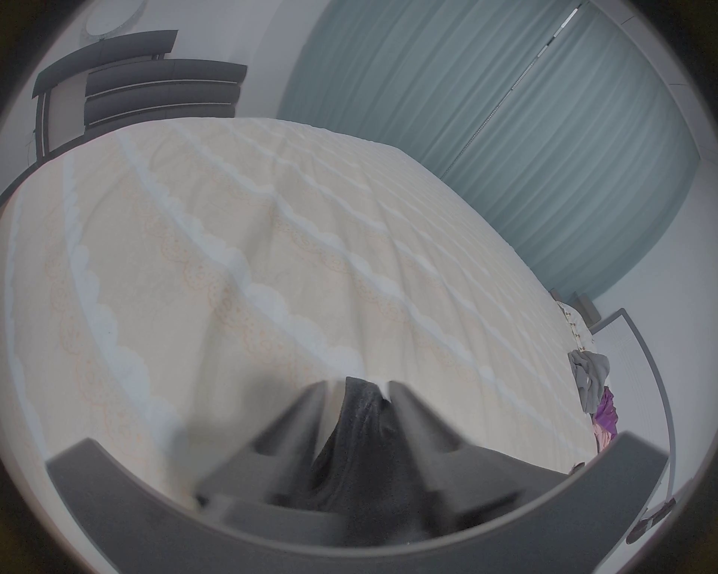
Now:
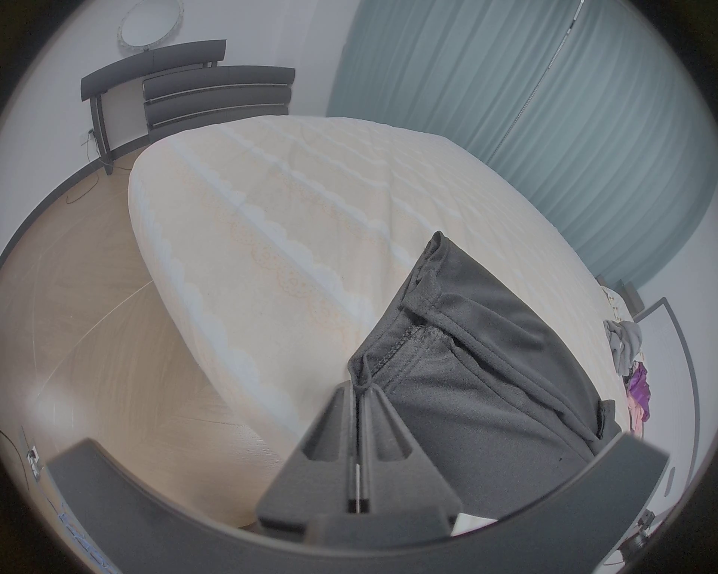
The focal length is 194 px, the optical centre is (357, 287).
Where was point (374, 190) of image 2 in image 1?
[203, 272]
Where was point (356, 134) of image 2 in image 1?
[258, 140]
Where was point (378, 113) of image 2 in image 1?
[330, 119]
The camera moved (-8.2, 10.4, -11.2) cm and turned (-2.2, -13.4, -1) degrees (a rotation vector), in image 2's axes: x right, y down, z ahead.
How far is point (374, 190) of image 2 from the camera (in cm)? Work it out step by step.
Same point in image 1: (203, 272)
Lens distortion: too large to triangulate
Depth ≈ 22.0 cm
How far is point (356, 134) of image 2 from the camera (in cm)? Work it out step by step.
Same point in image 1: (258, 140)
Lens distortion: too large to triangulate
Depth ≈ 35.2 cm
